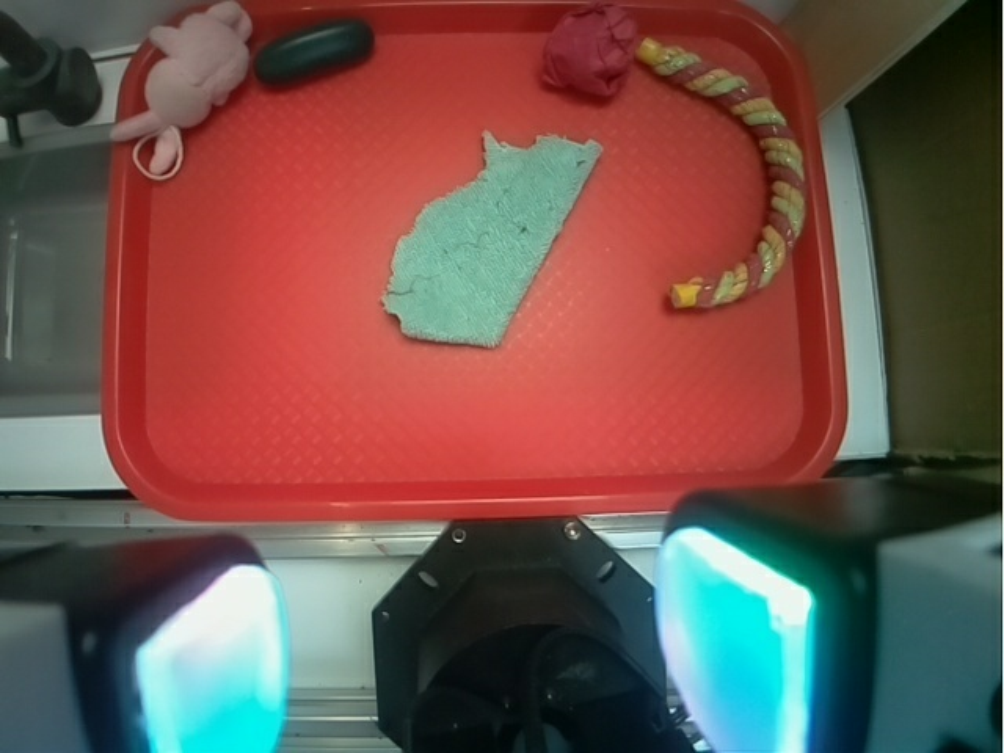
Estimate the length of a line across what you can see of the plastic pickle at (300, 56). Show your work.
Physical size ~ 7.2 cm
Edges: (254, 72), (372, 32)
Size in pixels = sqrt((372 - 254)**2 + (72 - 32)**2) = 125 px
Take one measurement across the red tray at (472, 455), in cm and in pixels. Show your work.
Physical size ~ 41.4 cm
Edges: (107, 260), (833, 260)
Size in pixels = 833 - 107 = 726 px
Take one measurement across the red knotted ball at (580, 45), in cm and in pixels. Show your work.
Physical size ~ 4.9 cm
Edges: (547, 37), (632, 58)
Size in pixels = sqrt((632 - 547)**2 + (58 - 37)**2) = 88 px
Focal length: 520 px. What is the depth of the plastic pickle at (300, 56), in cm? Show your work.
Distance = focal length * physical size / size in pixels = 520 * 7.2 / 125 = 30.0 cm
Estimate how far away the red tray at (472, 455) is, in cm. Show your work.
Distance = focal length * physical size / size in pixels = 520 * 41.4 / 726 = 29.7 cm
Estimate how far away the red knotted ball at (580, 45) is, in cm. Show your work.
Distance = focal length * physical size / size in pixels = 520 * 4.9 / 88 = 29.0 cm
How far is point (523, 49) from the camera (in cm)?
30.5
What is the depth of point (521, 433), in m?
0.29
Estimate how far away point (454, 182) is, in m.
0.30
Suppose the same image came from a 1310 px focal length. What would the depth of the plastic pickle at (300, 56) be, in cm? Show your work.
Distance = focal length * physical size / size in pixels = 1310 * 7.2 / 125 = 75.5 cm
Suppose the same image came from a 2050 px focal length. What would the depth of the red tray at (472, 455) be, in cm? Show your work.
Distance = focal length * physical size / size in pixels = 2050 * 41.4 / 726 = 116.9 cm
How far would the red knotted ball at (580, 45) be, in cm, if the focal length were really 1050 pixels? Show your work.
Distance = focal length * physical size / size in pixels = 1050 * 4.9 / 88 = 58.5 cm
